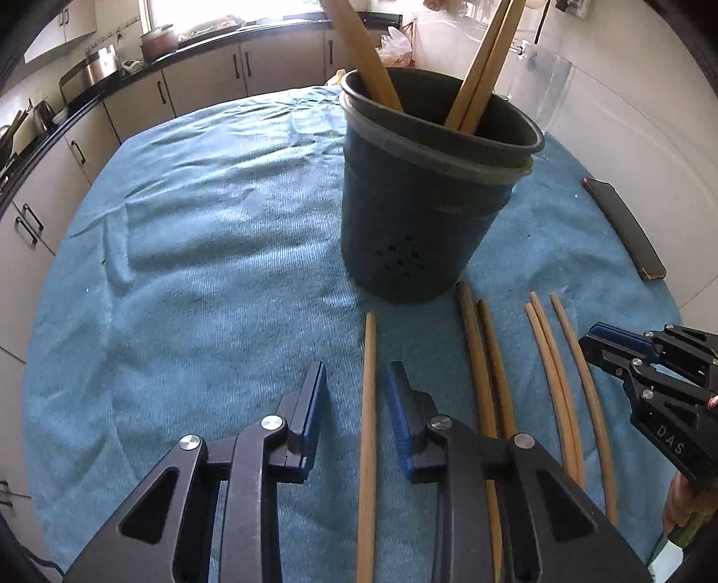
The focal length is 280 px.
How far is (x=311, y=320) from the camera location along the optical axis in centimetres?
14.3

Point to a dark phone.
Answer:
(628, 229)

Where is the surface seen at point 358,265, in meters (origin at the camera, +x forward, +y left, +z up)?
(0.142, -0.001, 0.017)

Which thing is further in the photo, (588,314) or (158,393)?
(588,314)

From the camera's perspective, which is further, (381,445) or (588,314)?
(588,314)

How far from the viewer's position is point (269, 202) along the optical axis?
0.611 feet

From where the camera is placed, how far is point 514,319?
150mm

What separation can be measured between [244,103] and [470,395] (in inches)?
16.68

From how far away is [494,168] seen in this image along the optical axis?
0.073 metres

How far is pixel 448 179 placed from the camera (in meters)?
0.078

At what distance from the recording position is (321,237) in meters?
0.171

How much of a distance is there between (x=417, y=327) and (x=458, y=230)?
0.061 meters

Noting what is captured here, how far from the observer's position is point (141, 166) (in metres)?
0.222

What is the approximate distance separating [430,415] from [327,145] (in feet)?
0.784

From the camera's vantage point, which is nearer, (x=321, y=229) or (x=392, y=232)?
(x=392, y=232)

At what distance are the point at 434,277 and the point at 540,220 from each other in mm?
155

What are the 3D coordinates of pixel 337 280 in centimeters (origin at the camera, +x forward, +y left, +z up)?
(15.6, 1.1, 1.0)

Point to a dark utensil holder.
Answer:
[426, 202]

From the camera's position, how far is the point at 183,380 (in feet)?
0.395
